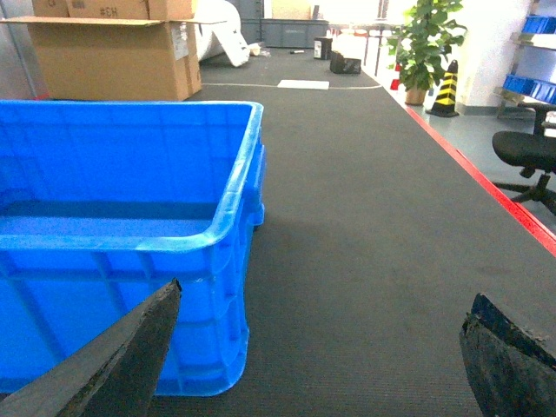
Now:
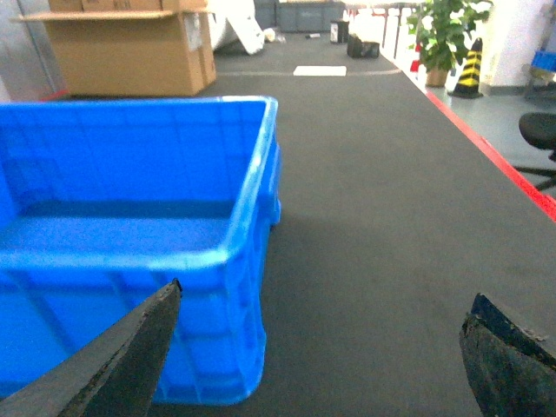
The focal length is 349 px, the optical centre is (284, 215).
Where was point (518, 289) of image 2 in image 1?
[490, 288]
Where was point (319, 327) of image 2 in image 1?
[301, 322]
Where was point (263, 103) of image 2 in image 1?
[249, 107]
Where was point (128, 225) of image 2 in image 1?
[110, 224]
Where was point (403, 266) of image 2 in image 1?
[382, 266]
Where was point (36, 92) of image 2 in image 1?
[16, 95]
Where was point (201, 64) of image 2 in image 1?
[187, 73]
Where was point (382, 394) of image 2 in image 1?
[362, 385]
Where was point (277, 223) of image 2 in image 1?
[260, 225]
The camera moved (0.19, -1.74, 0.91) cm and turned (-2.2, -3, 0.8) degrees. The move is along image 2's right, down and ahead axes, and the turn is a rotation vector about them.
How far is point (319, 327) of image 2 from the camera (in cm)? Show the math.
In image 1: (301, 322)
Lens distortion: small
Corrected for the turn = (301, 322) rotated by (2.2, 3, -0.8) degrees = (320, 308)
Disparity in y = 308 - 327 = -19 px
Pixels from centre = 308 - 215 = 93 px
Depth = (focal length * move down - pixels from centre * move ahead) / disparity = (349 * (-1.74) - 93 * 0.91) / (-19) = (-607.26 - 84.63) / (-19) = -691.89 / (-19) = 36.4 cm
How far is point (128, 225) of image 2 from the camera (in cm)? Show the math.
In image 1: (110, 224)
Lens distortion: small
Corrected for the turn = (110, 224) rotated by (2.2, 3, -0.8) degrees = (132, 213)
Disparity in y = 213 - 225 = -12 px
Pixels from centre = 213 - 215 = -2 px
Depth = (focal length * move down - pixels from centre * move ahead) / disparity = (349 * (-1.74) - (-2) * 0.91) / (-12) = (-607.26 - (-1.82)) / (-12) = -605.44 / (-12) = 50.5 cm
